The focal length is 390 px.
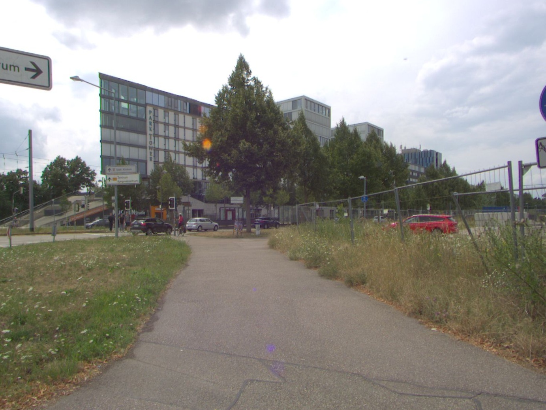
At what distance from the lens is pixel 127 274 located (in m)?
8.93

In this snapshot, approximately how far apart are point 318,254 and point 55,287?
6.50m

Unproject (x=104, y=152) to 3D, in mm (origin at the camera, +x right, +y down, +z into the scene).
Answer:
(-33748, -10227, 74977)

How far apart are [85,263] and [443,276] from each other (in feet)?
29.6

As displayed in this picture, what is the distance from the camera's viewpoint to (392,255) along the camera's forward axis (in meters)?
7.38

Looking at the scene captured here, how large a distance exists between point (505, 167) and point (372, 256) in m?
3.58

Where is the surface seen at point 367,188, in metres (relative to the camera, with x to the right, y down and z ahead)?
(11.12, -1.86, 47.85)

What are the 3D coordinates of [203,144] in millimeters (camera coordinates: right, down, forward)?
(-5801, -4791, 32032)

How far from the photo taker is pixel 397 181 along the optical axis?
57.7 metres

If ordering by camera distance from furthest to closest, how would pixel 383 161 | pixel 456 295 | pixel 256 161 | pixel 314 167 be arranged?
pixel 383 161
pixel 314 167
pixel 256 161
pixel 456 295

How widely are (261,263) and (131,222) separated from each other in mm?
28918

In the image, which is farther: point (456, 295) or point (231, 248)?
point (231, 248)

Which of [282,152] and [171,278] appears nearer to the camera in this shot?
[171,278]

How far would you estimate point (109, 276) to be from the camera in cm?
855

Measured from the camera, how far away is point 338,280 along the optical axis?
28.6 ft

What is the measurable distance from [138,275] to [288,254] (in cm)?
587

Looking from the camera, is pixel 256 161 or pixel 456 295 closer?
pixel 456 295

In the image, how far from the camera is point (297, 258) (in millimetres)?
12861

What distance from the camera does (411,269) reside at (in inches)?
273

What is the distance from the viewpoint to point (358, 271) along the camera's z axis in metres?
8.18

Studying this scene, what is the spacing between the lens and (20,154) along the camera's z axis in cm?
3408

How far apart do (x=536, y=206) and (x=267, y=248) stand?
515 inches

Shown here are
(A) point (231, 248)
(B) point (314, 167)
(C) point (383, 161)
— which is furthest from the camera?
(C) point (383, 161)
